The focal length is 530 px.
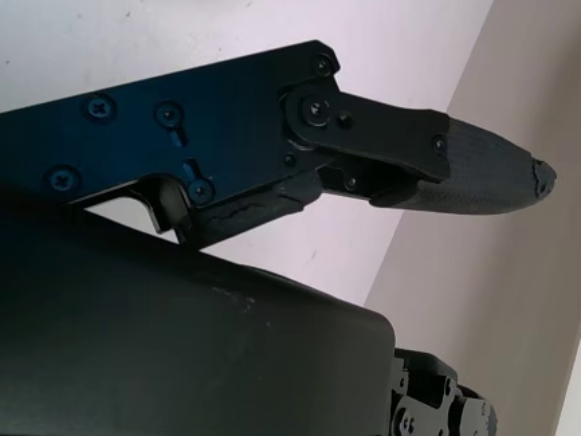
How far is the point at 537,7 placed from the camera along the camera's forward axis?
1.047 m

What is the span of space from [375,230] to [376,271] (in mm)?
85

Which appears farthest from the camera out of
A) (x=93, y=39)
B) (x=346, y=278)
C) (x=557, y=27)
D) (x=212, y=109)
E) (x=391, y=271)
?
(x=557, y=27)

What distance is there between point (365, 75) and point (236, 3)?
0.735 ft

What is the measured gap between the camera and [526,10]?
1040 millimetres

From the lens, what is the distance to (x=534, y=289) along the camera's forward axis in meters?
0.900

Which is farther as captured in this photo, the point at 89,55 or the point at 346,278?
the point at 346,278

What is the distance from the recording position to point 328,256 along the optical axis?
0.602 m

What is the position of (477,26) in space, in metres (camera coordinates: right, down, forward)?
(0.304, -0.313, 0.815)

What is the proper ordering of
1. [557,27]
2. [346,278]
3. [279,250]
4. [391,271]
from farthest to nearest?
1. [557,27]
2. [391,271]
3. [346,278]
4. [279,250]

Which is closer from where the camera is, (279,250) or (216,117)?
(216,117)

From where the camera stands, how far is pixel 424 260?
34.98 inches

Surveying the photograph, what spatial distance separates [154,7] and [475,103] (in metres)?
0.818

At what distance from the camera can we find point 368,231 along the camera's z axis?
691mm

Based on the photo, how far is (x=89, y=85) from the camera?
258 mm

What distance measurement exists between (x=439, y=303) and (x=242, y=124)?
34.02 inches

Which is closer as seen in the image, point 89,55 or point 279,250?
point 89,55

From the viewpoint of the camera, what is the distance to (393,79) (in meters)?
0.584

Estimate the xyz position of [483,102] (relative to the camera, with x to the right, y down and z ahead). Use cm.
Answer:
(37.6, -22.4, 98.2)

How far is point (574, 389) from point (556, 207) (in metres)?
0.380

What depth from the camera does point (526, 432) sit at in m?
0.792

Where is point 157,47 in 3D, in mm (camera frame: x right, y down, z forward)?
(-70, -91, 284)

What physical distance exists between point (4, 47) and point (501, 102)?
96.7cm
